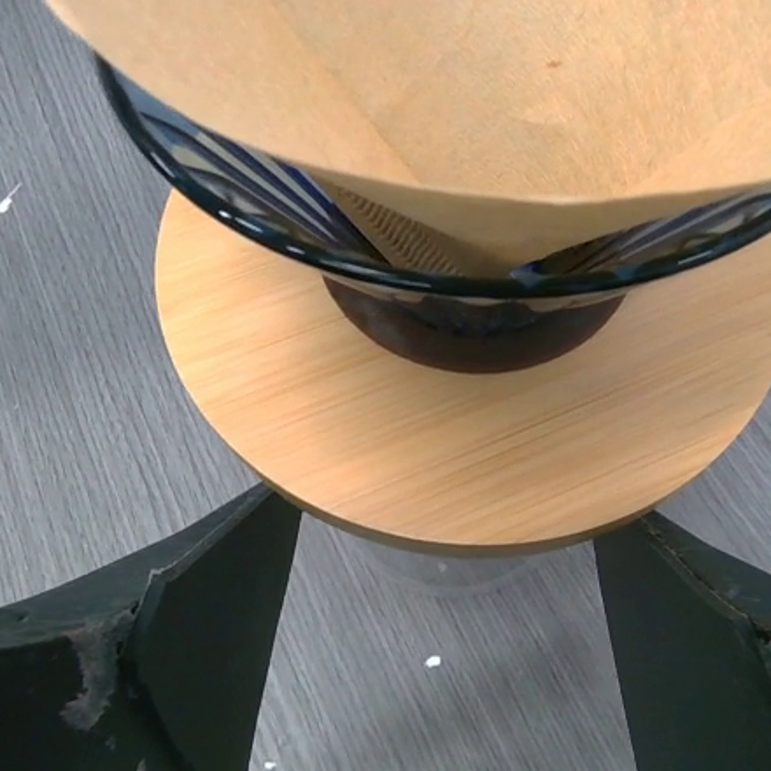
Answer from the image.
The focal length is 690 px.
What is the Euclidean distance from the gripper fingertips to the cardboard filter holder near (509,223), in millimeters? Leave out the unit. 89
